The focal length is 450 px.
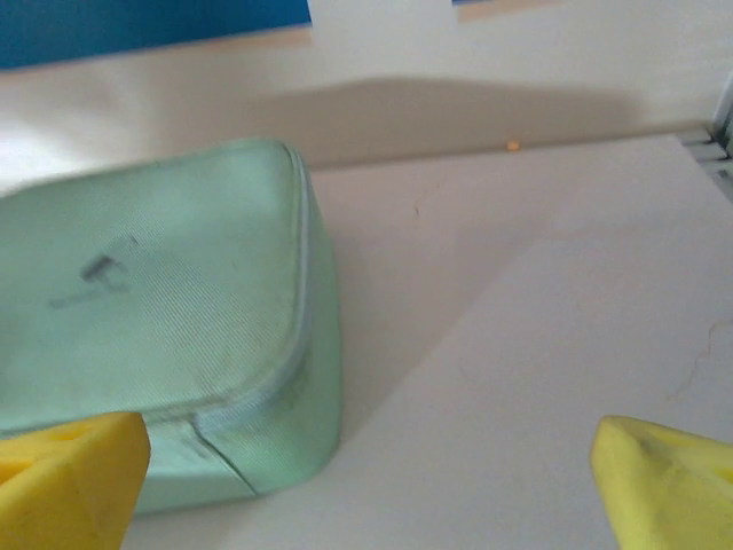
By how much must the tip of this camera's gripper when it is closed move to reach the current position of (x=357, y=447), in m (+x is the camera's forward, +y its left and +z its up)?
(0.163, 0.004, -0.066)

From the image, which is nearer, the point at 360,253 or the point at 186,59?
the point at 360,253

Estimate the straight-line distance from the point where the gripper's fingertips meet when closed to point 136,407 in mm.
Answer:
143

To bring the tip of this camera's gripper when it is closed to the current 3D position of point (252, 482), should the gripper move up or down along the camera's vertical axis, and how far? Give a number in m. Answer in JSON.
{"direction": "down", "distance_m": 0.075}

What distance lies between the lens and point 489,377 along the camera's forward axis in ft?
0.90

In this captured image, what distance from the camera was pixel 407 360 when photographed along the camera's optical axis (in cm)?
29.2

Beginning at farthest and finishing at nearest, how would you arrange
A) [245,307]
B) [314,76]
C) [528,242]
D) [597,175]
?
[314,76] > [597,175] > [528,242] > [245,307]

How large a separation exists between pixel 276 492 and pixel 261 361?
94 mm

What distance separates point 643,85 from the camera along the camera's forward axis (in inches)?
16.73

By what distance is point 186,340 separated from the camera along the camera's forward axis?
0.21 meters

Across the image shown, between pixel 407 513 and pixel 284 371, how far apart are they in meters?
0.10

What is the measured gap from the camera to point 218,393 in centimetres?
19.2

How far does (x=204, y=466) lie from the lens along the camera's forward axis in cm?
21.1

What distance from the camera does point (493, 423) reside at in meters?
0.26

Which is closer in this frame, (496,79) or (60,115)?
(496,79)

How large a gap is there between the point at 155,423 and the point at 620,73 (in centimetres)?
47.6

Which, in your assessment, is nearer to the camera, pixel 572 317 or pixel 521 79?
pixel 572 317

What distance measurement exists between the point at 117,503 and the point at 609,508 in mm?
97

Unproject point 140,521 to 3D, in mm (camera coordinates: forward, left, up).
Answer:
(246, 123, -137)

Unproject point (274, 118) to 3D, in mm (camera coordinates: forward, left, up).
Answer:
(470, 93, 162)

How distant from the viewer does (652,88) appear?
0.43m

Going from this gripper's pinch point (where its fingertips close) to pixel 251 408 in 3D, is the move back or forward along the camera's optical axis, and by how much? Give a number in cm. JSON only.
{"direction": "forward", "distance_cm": 9.6}

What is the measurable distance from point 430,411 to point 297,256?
120 millimetres

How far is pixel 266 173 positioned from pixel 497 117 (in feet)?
0.88

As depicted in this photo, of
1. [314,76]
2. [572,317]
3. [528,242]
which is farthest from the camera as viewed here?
[314,76]

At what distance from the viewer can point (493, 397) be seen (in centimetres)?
26.5

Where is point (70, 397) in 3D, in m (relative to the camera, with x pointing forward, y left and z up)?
(0.203, 0.133, -0.056)
